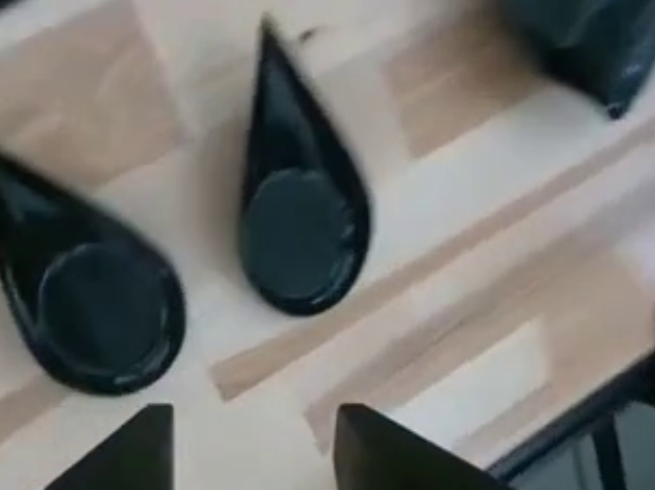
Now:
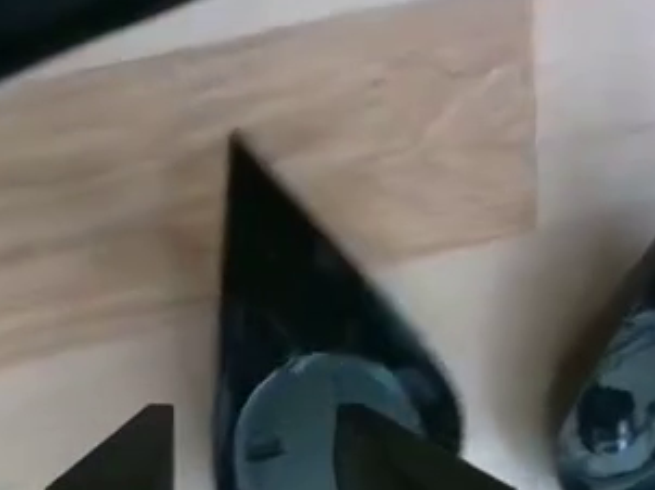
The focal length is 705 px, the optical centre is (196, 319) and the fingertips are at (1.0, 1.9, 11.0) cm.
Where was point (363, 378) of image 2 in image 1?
[107, 258]
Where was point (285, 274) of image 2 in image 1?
[25, 211]
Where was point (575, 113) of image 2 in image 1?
[187, 66]
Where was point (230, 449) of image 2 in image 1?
[35, 325]
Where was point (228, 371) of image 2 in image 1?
[10, 280]
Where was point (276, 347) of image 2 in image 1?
[41, 253]
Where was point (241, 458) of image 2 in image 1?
[39, 326]
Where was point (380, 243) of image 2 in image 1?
[92, 173]
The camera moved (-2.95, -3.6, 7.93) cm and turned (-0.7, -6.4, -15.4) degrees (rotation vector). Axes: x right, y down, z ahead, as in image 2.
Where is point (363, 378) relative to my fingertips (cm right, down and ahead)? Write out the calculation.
In image 1: (107, 258)
Lens distortion: small
Without the rotation = (107, 258) rotated by (0.7, 6.4, 15.4) degrees = (206, 239)
Shift in x = 206 - 363 = -157 px
Pixels from centre = 206 - 196 = 10 px
Depth = (focal length × move right - pixels from centre × move ahead) / shift = (705 × (-2.95) - 10 × 7.93) / (-157) = (-2079.75 - 79.3) / (-157) = -2159.05 / (-157) = 13.8 cm
Right of the camera = (x - centre x) × depth / focal length = (363 - 196) × 13.8 / 705 = 3.3 cm
Down from the camera = (y - centre y) × depth / focal length = (378 - 319) × 13.8 / 705 = 1.2 cm
Offset = (right, down, depth) - fingertips = (3.3, 1.2, 13.8) - (1.0, 1.9, 11.0) = (2.3, -0.7, 2.8) cm
Between the fingers? no
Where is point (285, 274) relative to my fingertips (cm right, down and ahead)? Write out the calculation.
In image 1: (25, 211)
Lens distortion: small
Without the rotation = (25, 211) rotated by (0.7, 6.4, 15.4) degrees = (140, 174)
Shift in x = 140 - 285 = -145 px
Pixels from centre = 140 - 196 = -56 px
Depth = (focal length × move right - pixels from centre × move ahead) / shift = (705 × (-2.95) - (-56) × 7.93) / (-145) = (-2079.75 - (-444.08)) / (-145) = -1635.67 / (-145) = 11.3 cm
Right of the camera = (x - centre x) × depth / focal length = (285 - 196) × 11.3 / 705 = 1.4 cm
Down from the camera = (y - centre y) × depth / focal length = (274 - 319) × 11.3 / 705 = -0.7 cm
Offset = (right, down, depth) - fingertips = (1.4, -0.7, 11.3) - (1.0, 1.9, 11.0) = (0.4, -2.6, 0.3) cm
Between the fingers? no
